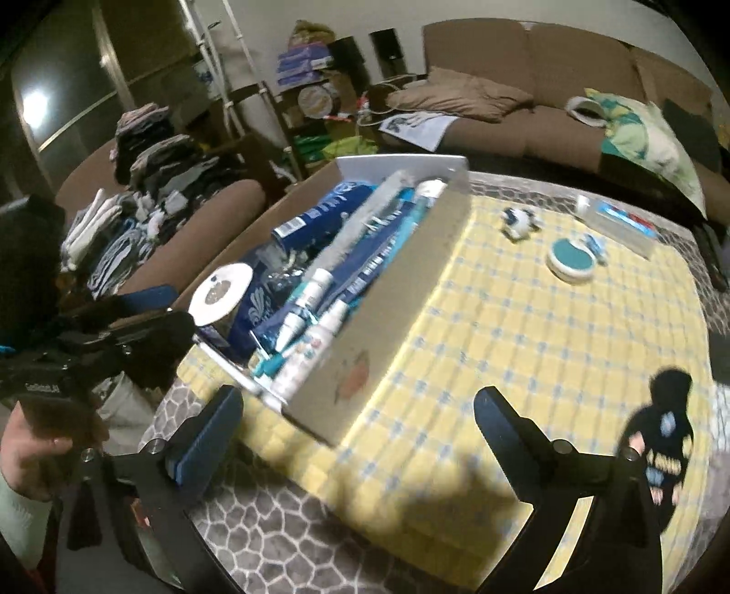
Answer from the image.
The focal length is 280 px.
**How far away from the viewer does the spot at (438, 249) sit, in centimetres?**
around 32.8 centimetres

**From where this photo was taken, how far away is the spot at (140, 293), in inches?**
around 7.0 inches

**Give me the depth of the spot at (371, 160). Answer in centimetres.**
around 44.7 centimetres

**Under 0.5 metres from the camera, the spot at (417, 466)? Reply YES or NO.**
YES

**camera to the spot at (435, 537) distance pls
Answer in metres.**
around 0.169 metres

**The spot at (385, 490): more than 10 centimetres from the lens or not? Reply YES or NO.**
YES

